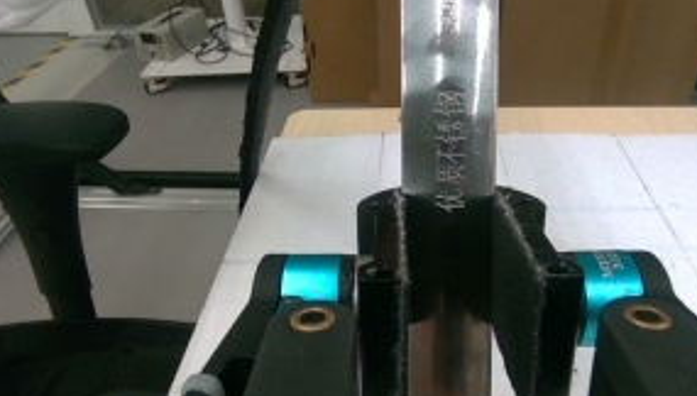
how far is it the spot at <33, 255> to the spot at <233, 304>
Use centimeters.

35.1 cm

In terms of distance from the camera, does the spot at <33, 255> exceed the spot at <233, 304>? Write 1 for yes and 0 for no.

1

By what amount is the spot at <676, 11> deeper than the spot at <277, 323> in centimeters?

191.2 cm

